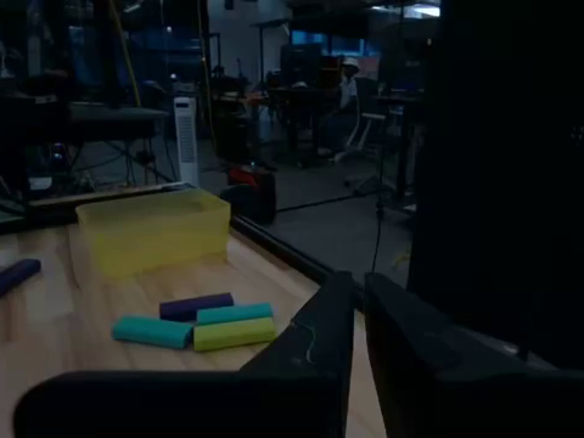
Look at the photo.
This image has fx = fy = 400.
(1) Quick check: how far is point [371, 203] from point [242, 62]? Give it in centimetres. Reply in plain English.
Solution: Close to 249 cm.
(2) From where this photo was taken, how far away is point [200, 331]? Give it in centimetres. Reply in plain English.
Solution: It's 37 cm away.
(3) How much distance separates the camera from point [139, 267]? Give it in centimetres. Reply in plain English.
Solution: I'd say 52 cm.
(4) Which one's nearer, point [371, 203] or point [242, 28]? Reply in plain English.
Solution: That would be point [371, 203].
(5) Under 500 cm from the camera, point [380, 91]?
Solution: yes
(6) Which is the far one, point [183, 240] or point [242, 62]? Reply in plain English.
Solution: I'd go with point [242, 62].
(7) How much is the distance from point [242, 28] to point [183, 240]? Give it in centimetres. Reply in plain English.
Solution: I'd say 476 cm.
